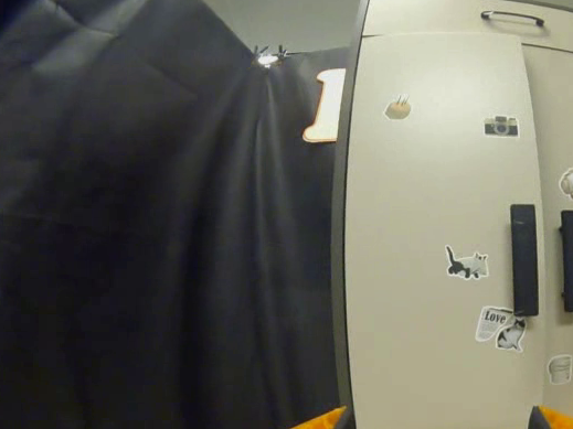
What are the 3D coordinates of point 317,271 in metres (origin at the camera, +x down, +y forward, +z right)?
(0.171, 0.928, 0.080)

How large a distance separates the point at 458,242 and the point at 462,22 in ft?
1.330

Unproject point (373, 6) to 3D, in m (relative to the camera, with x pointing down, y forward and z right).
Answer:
(-0.401, 0.492, 0.095)

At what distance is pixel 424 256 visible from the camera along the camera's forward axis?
1.110ft

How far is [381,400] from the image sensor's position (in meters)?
0.331

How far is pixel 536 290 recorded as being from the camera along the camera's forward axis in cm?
26.1

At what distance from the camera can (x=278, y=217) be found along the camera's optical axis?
0.980m

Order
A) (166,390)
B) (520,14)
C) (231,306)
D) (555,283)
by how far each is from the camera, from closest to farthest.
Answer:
(555,283) → (520,14) → (166,390) → (231,306)

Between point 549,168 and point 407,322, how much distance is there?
0.273 metres

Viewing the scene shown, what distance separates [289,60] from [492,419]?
124.4 centimetres

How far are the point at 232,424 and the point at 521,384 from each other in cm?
71.1

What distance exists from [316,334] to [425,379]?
61.0 cm

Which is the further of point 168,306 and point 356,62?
point 168,306

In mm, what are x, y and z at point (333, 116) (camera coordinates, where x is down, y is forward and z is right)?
(-331, 1021, 121)

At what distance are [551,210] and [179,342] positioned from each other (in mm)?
701

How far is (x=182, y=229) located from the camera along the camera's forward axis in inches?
29.17

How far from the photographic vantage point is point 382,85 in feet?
1.335

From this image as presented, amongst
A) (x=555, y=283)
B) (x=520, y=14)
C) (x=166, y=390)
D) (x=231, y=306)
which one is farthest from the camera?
(x=231, y=306)

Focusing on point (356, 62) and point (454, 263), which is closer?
point (454, 263)

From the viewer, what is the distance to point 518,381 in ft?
0.875

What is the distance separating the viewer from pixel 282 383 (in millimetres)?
863

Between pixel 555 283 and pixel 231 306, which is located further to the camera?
pixel 231 306

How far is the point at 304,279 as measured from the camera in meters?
0.934
